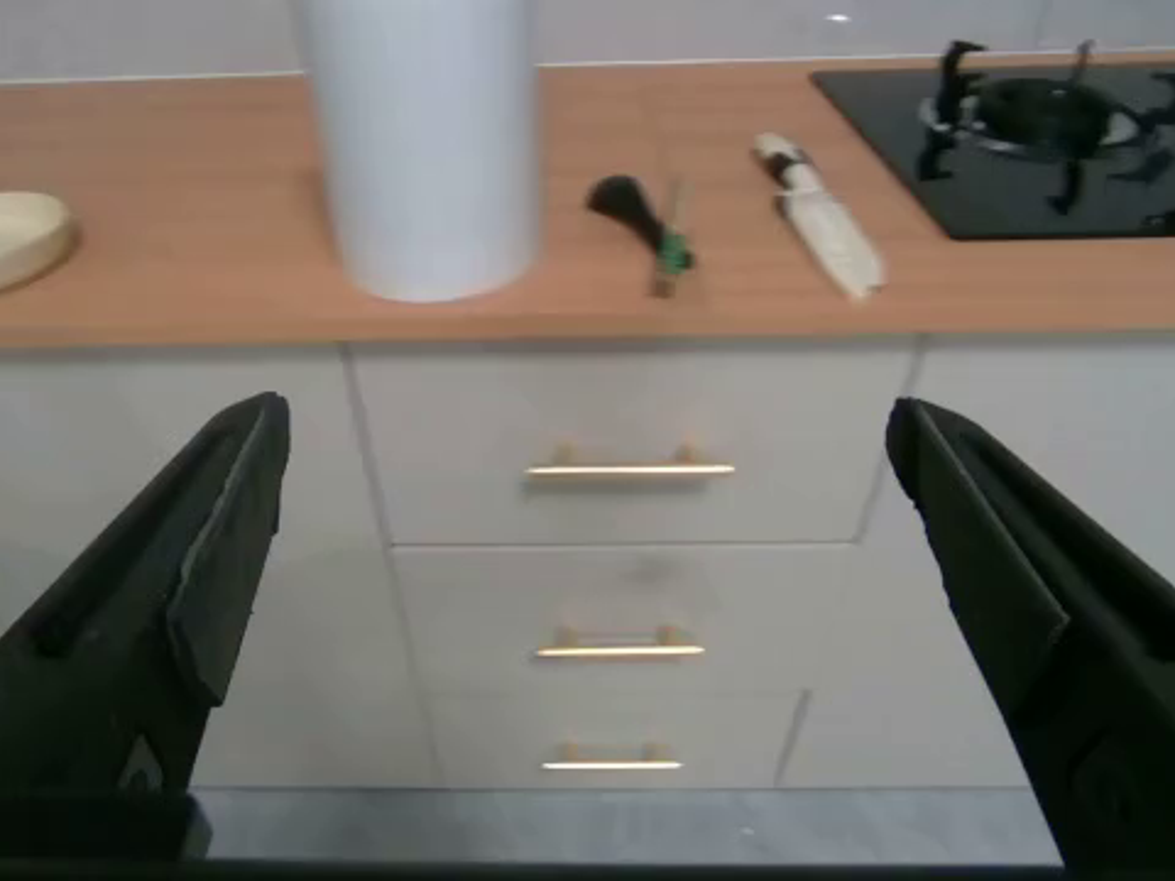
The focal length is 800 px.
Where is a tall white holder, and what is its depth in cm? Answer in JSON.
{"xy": [417, 135], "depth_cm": 43.2}
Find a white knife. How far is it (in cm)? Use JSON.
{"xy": [816, 219], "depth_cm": 54.9}
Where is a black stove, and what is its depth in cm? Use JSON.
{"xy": [1080, 135], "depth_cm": 64.6}
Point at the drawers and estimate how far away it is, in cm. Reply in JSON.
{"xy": [630, 466], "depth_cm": 57.1}
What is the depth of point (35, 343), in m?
0.495
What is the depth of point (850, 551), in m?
0.641
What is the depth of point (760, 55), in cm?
89.0
